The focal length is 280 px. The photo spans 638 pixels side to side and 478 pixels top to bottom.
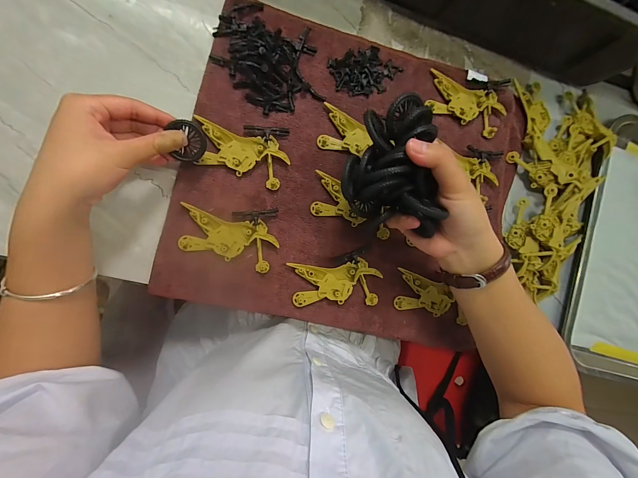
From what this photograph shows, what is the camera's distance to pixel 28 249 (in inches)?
8.19

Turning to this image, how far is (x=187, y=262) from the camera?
0.297 metres

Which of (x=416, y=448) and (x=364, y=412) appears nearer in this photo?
(x=416, y=448)

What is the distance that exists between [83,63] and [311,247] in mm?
307

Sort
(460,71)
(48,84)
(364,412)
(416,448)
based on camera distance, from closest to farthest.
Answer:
(416,448), (364,412), (48,84), (460,71)

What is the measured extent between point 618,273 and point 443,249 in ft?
1.130

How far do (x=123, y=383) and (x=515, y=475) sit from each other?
327 millimetres

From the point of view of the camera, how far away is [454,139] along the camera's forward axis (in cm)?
34.7

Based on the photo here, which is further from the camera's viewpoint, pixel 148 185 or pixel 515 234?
pixel 515 234

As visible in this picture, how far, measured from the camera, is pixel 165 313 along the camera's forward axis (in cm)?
52.7

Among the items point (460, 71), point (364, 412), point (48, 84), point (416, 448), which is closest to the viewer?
point (416, 448)

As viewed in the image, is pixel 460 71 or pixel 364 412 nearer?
pixel 364 412

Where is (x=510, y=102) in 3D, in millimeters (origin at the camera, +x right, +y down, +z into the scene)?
(243, -173, 352)

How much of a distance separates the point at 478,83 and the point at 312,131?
21.6 centimetres

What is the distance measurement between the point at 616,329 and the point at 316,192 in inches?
18.33

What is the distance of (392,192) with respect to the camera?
0.234 m

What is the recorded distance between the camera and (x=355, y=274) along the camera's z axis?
1.049 ft

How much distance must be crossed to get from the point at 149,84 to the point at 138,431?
0.322 m

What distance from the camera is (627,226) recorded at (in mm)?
398

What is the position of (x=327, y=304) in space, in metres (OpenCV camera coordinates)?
(0.010, 0.075, 0.316)

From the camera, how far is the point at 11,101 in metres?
0.278

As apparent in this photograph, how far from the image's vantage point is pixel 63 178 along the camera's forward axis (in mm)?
202

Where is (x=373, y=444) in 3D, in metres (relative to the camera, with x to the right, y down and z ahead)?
(0.039, 0.147, 0.198)
